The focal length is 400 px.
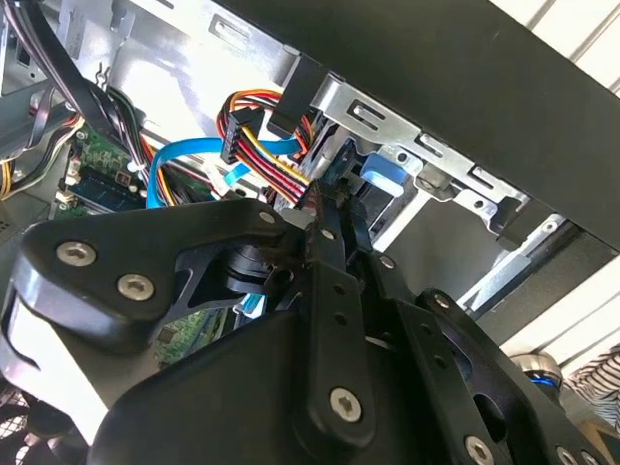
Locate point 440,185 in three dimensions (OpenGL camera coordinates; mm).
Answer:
(50, 18, -151)

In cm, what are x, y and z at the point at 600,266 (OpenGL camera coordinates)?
(10.5, -1.2, -14.3)

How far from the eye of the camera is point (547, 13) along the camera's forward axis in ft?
0.834

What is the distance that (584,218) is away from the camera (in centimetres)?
13.3

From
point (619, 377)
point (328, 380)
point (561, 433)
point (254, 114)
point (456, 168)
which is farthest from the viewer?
point (619, 377)

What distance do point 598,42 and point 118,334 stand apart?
1.083 feet

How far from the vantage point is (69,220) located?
7.9 cm

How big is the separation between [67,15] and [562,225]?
10.18 inches

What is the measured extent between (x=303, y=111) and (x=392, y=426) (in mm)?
91

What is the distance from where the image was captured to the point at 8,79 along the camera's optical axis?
200 mm

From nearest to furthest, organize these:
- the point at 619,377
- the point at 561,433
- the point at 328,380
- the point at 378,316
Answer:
1. the point at 328,380
2. the point at 561,433
3. the point at 378,316
4. the point at 619,377

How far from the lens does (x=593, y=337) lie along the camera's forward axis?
401mm

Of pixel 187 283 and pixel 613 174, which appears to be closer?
pixel 187 283

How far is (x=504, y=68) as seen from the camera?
0.109 metres

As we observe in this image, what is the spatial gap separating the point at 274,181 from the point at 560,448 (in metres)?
0.122

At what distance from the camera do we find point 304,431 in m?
0.063

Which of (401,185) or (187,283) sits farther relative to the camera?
(401,185)

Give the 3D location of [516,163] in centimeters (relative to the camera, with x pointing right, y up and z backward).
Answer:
(6.5, 2.2, -12.4)

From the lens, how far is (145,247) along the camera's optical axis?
0.083m

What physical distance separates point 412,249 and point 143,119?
225 mm

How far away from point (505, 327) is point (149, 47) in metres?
0.279

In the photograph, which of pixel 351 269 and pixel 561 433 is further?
pixel 351 269

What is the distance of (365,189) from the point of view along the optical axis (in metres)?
0.159
